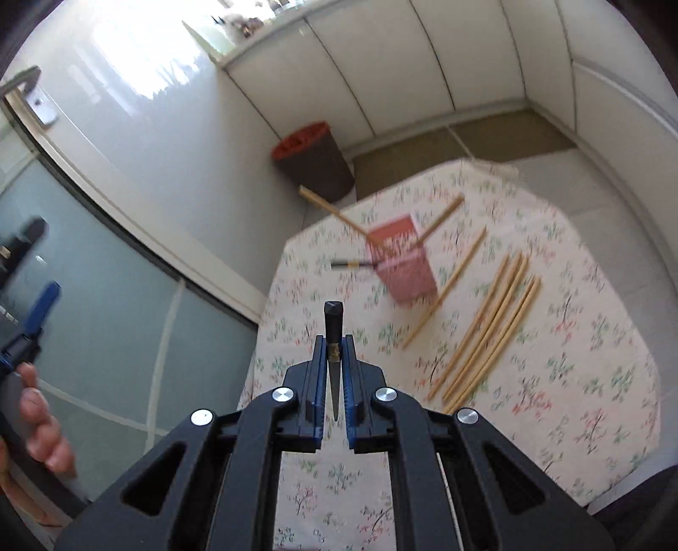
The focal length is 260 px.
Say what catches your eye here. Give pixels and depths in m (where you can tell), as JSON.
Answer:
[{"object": "holder", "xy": [405, 263], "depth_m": 0.323}, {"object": "dark chopstick", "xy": [333, 322]}]

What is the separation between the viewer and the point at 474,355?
0.297 meters

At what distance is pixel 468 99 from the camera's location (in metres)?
0.856

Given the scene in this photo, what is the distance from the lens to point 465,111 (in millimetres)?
917

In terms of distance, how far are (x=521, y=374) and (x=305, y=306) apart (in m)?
0.384

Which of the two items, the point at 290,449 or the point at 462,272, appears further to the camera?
the point at 462,272

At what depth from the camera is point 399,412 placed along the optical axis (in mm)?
65

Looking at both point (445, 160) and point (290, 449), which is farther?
point (445, 160)

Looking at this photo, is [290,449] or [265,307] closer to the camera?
[290,449]

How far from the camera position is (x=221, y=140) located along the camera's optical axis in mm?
725

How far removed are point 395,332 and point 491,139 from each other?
0.992 meters

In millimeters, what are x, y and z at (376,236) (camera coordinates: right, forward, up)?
(60, 370, 64)

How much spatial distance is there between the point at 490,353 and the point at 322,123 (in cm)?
100.9

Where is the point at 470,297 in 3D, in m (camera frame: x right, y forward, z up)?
(0.199, 0.345, -0.024)

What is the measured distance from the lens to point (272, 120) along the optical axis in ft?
3.299

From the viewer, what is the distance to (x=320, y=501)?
277mm

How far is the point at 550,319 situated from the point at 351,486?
353 millimetres

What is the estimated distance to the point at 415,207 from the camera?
1.562ft
